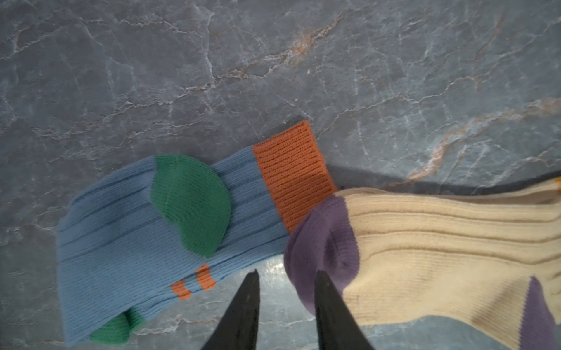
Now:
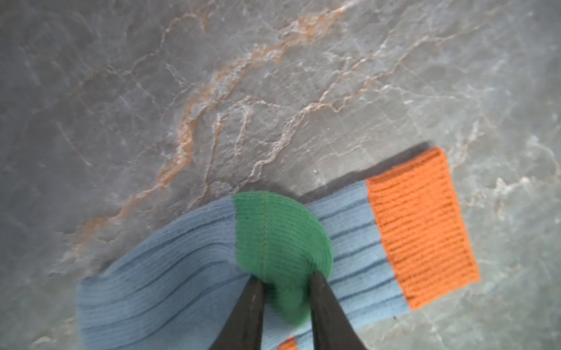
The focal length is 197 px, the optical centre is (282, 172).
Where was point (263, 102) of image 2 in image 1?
[498, 146]
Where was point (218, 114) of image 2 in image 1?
[465, 145]
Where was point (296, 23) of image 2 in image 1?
[539, 101]
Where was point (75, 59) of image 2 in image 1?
[386, 85]
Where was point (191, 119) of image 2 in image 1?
[445, 144]
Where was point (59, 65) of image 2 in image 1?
[375, 86]
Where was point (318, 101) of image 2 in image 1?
[537, 156]
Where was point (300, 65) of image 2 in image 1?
[532, 128]
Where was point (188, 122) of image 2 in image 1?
[443, 145]
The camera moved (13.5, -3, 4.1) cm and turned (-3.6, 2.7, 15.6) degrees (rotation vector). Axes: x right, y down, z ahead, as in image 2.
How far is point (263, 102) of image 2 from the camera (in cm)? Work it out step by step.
Match in image 1: (498, 146)
Lens distortion: small
Corrected for the turn = (498, 146) rotated by (3.6, -2.7, -15.6) degrees = (467, 80)
Parallax in x = 467 - 263 = 204 px
Pixels from centre = 467 - 282 = 185 px
Depth = (focal length * move right - pixels from centre * move ahead) / parallax = (197 * 13.5 - 185 * 4.1) / 204 = (2659.5 - 758.5) / 204 = 1901 / 204 = 9.3 cm
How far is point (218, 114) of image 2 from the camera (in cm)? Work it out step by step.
Match in image 1: (465, 145)
Lens distortion: small
Corrected for the turn = (465, 145) rotated by (3.6, -2.7, -15.6) degrees = (436, 88)
Parallax in x = 436 - 218 = 218 px
Pixels from centre = 436 - 282 = 154 px
Depth = (focal length * move right - pixels from centre * move ahead) / parallax = (197 * 13.5 - 154 * 4.1) / 218 = (2659.5 - 631.4) / 218 = 2028.1 / 218 = 9.3 cm
